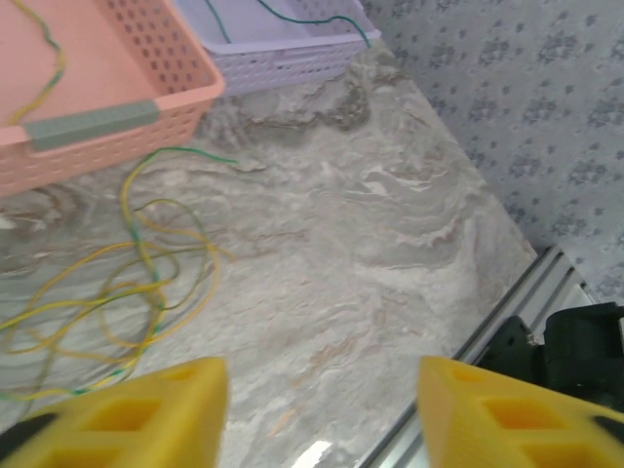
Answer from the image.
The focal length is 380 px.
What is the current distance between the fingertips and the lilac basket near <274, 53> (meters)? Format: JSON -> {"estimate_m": 0.347}
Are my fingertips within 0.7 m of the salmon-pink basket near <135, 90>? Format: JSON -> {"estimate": true}
